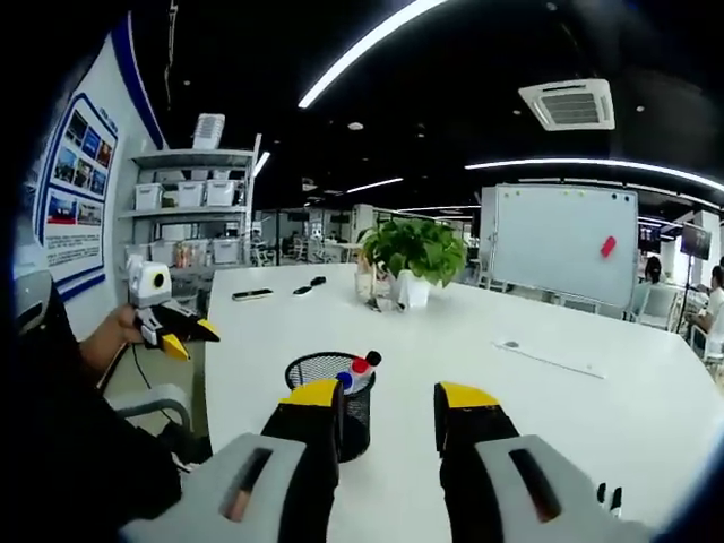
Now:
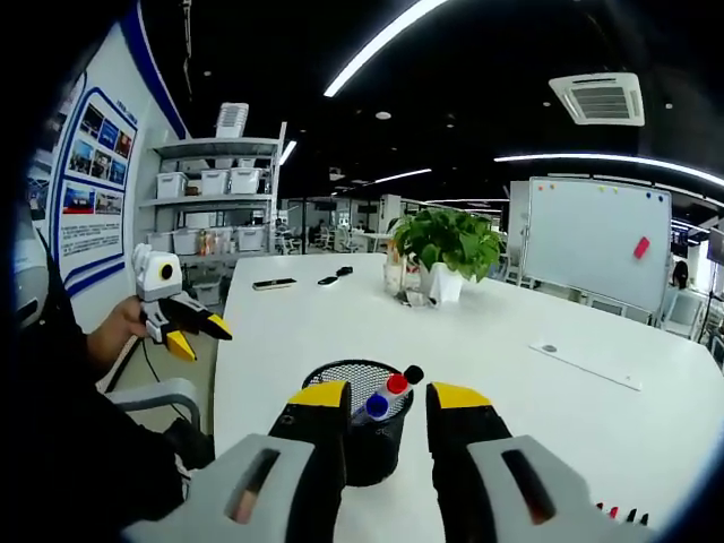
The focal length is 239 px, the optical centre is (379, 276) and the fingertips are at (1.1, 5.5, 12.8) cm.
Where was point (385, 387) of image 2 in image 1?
[351, 369]
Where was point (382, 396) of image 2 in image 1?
[349, 375]
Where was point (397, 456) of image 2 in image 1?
[368, 433]
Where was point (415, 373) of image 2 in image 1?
[374, 358]
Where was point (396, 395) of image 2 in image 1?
[360, 375]
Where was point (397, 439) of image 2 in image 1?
[366, 417]
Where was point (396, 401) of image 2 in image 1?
[359, 377]
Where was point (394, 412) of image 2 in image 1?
[358, 389]
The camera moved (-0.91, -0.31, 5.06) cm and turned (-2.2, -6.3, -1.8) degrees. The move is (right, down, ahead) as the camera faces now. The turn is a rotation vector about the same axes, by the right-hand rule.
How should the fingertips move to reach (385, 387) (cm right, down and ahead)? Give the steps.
In image 1: (351, 369)
Lens distortion: too large to triangulate
Depth by eye ≈ 15.5 cm
Right of the camera ≈ 0.4 cm
Down from the camera ≈ 7.8 cm
From the fingertips = (right, down, depth) − fingertips = (0.4, 7.8, 15.5) − (1.1, 5.5, 12.8) = (-0.7, 2.3, 2.7) cm
Would closing now pinch that exact spot? no
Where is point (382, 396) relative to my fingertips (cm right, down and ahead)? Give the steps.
In image 1: (349, 375)
Lens distortion: too large to triangulate
Depth by eye ≈ 13.8 cm
Right of the camera ≈ 0.2 cm
Down from the camera ≈ 7.6 cm
From the fingertips = (right, down, depth) − fingertips = (0.2, 7.6, 13.8) − (1.1, 5.5, 12.8) = (-0.9, 2.1, 1.0) cm
Would closing now pinch that exact spot? no
